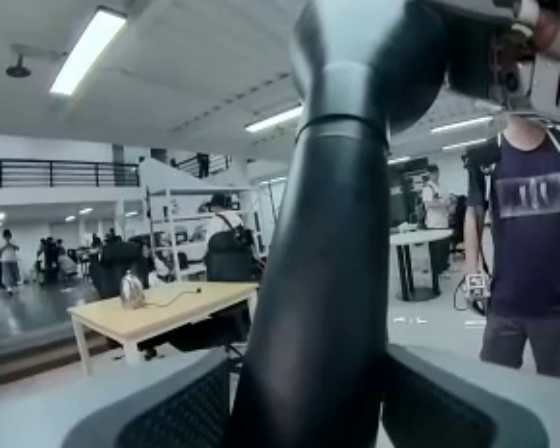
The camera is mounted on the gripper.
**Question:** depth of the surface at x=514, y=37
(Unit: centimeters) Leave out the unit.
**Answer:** 17.4

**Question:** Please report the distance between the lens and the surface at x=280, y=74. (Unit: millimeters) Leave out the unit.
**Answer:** 3188

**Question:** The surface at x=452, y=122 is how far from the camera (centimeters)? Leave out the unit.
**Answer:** 488.6

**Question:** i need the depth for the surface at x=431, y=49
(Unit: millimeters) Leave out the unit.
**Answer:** 175

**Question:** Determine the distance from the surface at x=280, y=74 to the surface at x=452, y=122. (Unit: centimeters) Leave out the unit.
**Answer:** 374.6

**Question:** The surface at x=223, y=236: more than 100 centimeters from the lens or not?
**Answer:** Yes

